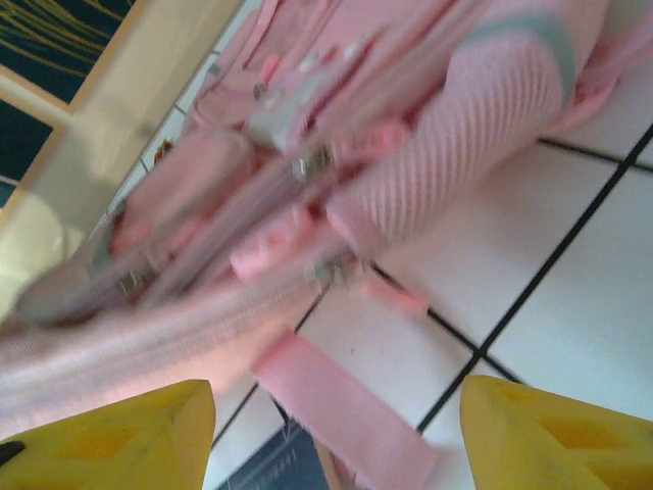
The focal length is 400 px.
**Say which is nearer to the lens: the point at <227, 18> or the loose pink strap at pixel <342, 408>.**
The loose pink strap at pixel <342, 408>.

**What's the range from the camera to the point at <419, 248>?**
22 centimetres.

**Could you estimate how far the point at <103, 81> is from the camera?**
62 centimetres.

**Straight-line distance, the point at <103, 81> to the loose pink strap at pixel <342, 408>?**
67 centimetres.

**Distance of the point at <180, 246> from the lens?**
17 centimetres.

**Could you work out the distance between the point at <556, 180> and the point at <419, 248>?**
7 centimetres.

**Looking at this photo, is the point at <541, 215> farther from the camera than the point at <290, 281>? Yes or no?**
Yes.

